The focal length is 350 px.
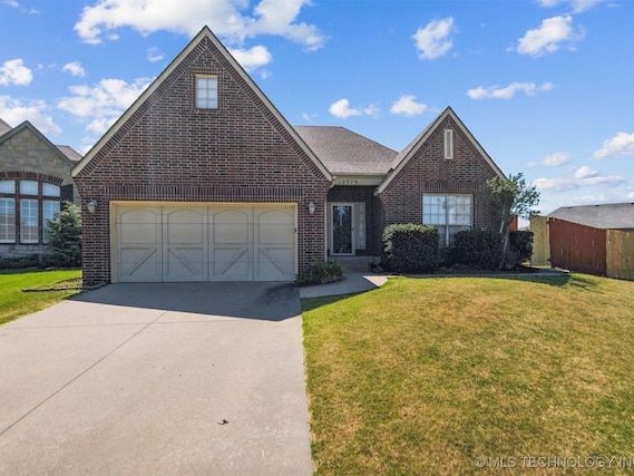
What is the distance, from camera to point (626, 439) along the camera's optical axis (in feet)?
9.97

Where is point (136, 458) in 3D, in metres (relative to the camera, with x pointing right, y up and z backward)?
(-1.47, -1.80, -2.84)

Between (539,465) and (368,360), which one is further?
(368,360)

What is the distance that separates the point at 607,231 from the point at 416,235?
744 centimetres

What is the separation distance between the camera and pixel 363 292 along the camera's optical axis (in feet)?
27.4

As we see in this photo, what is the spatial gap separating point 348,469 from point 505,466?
126cm

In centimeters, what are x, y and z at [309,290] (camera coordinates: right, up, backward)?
(-20, -138, -912)

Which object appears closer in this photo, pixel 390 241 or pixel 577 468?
pixel 577 468

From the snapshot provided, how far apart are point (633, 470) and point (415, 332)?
113 inches

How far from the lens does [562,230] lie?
13.7m

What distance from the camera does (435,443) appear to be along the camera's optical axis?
2.95 metres

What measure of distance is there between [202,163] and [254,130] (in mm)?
1832

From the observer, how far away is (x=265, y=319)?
6.73 metres

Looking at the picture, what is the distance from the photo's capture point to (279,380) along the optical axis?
13.6 ft

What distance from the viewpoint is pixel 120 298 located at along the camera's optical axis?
28.1ft

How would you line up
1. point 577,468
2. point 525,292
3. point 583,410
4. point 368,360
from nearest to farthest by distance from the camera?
1. point 577,468
2. point 583,410
3. point 368,360
4. point 525,292

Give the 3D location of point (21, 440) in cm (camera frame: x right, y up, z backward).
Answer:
(-262, -180, -311)

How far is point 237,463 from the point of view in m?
2.77

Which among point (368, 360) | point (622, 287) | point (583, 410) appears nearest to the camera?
point (583, 410)

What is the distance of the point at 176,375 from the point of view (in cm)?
435

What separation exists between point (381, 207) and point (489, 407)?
10.1 m

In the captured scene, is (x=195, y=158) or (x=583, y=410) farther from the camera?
(x=195, y=158)

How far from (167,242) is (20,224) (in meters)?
11.6
